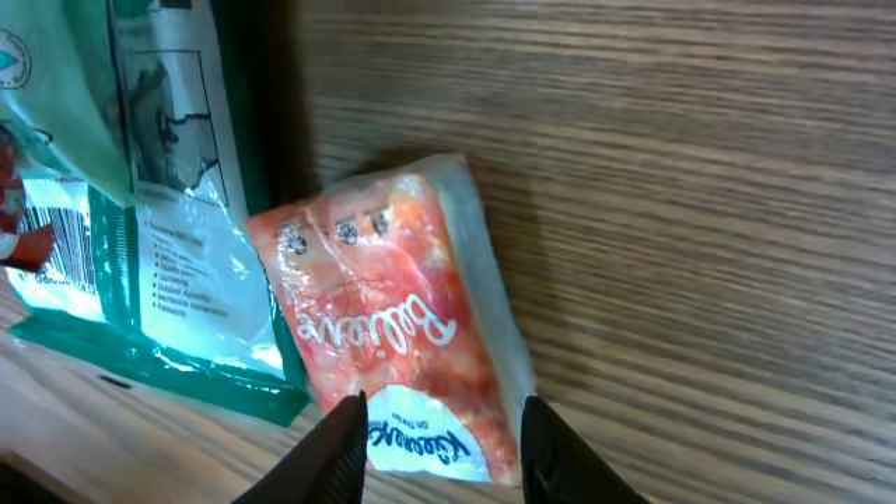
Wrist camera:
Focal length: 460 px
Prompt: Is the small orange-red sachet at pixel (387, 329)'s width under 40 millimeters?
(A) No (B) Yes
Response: A

